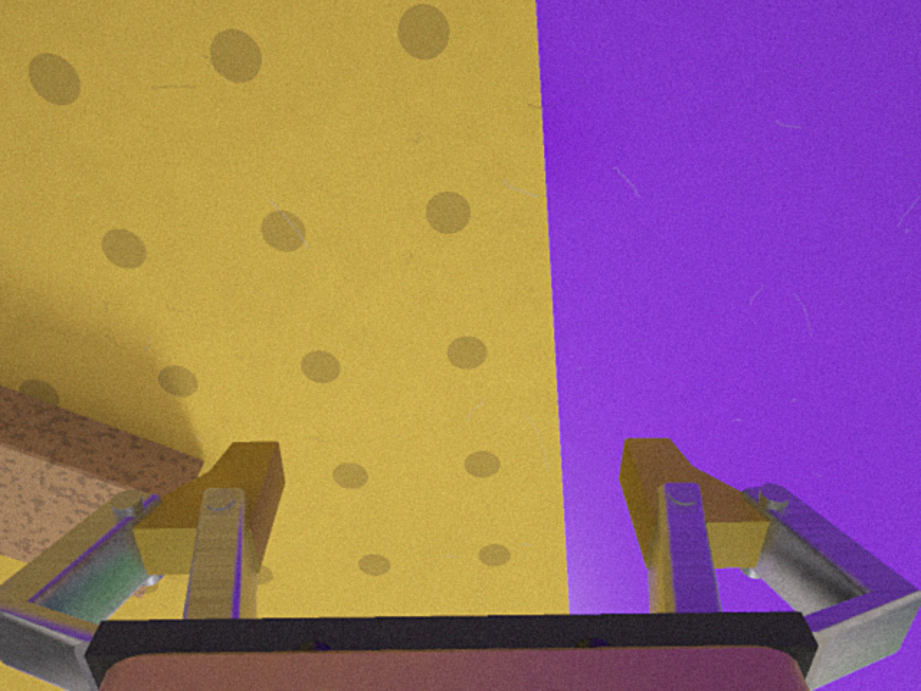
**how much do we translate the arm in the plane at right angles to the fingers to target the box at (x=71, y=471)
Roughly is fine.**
11 cm to the left and 5 cm down

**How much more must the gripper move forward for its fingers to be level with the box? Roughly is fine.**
6 cm

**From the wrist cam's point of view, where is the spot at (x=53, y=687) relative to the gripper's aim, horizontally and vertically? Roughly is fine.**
18 cm to the left and 20 cm down

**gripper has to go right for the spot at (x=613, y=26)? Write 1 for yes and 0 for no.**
1

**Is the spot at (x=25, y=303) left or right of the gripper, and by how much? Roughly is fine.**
12 cm to the left

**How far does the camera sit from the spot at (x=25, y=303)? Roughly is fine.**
21 cm

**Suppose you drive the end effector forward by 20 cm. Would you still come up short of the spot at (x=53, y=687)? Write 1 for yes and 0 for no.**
0

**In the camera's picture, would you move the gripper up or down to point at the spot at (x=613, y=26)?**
up

